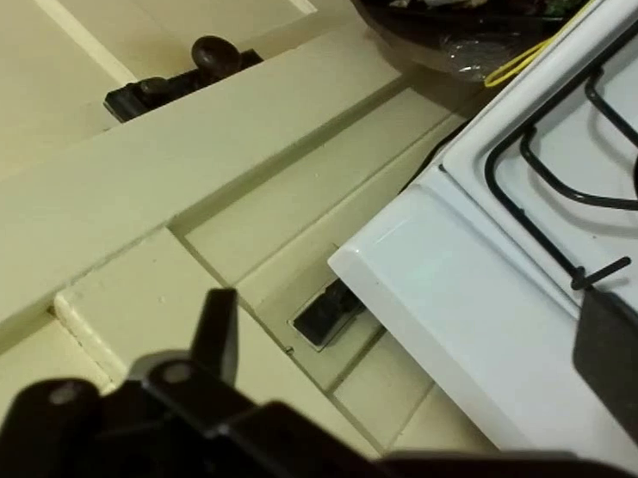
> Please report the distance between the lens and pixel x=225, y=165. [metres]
about 0.516 metres
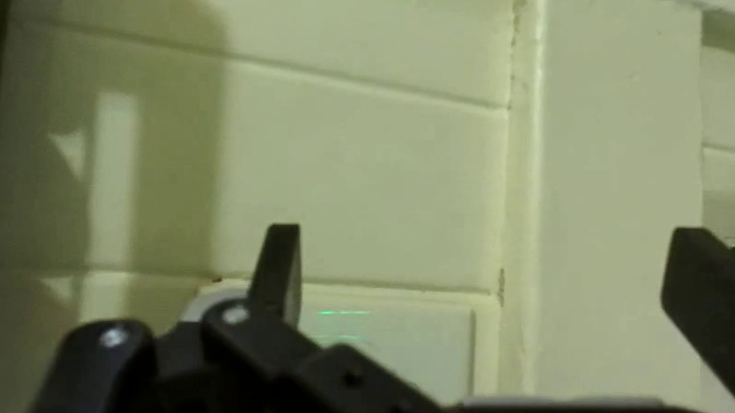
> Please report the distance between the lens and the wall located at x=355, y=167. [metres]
about 0.273 metres
